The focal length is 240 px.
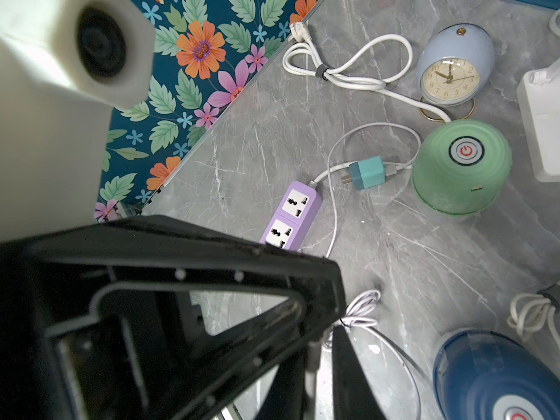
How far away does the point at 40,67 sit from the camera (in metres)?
0.07

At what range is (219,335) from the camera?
0.09 m

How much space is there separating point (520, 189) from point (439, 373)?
0.23 meters

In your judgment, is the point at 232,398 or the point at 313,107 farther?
the point at 313,107

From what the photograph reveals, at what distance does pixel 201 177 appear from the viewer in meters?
0.50

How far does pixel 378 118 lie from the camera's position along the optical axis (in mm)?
364

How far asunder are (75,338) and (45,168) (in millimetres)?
49

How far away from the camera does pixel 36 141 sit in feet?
0.25

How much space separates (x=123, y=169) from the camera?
1.845 feet

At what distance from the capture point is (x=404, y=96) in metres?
0.35

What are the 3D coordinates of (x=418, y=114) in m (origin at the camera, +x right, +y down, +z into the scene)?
(0.216, -0.138, 0.336)

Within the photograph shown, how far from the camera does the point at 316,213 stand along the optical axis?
36.7 centimetres

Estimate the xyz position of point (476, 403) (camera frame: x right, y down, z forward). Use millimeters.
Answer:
(137, 127, 150)

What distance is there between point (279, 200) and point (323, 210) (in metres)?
0.08

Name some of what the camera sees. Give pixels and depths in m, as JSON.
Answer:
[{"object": "pale green grinder", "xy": [460, 167], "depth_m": 0.193}, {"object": "loose teal adapter", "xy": [365, 174], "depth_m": 0.306}, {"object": "purple power strip", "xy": [295, 215], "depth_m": 0.349}]

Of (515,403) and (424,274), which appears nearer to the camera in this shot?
(515,403)

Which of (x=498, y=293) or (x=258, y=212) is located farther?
(x=258, y=212)

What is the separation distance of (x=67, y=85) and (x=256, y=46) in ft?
1.91
